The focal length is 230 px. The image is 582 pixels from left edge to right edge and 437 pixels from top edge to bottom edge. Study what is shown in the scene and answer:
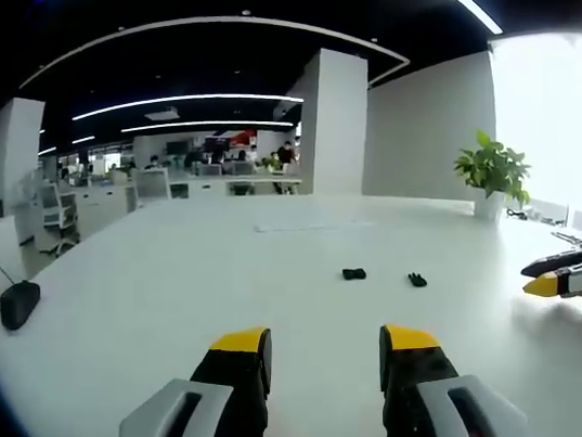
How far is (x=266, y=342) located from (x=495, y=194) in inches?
37.90

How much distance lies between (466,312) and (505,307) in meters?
0.069

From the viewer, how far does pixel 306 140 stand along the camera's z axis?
2.920 m

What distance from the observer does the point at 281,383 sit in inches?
5.17

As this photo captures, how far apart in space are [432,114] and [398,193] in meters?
1.235

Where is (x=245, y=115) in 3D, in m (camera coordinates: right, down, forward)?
(-1.184, -2.548, 5.262)

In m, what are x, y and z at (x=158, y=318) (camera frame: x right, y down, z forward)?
(-0.138, 0.099, 0.191)

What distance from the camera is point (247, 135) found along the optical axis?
5.342 meters

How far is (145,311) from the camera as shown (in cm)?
19.7

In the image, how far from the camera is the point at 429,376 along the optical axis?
0.055 meters

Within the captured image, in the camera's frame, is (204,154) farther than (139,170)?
Yes

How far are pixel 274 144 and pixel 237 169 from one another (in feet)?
5.496

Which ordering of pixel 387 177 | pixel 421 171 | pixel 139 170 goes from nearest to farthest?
pixel 139 170, pixel 421 171, pixel 387 177

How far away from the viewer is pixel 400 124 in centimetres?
281.0

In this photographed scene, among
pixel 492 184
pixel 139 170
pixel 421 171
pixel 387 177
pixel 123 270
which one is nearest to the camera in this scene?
pixel 123 270

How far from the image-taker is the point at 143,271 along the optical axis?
28.3 centimetres

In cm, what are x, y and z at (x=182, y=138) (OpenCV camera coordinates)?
(-277.3, -200.0, 509.9)

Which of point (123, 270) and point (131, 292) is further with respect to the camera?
point (123, 270)

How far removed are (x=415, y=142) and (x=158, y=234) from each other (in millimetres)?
3043

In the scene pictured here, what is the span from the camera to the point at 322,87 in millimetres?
2457

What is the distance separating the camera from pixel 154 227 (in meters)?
0.511

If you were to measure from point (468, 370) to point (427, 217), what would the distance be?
0.685 metres

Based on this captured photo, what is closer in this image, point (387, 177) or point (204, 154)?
point (387, 177)
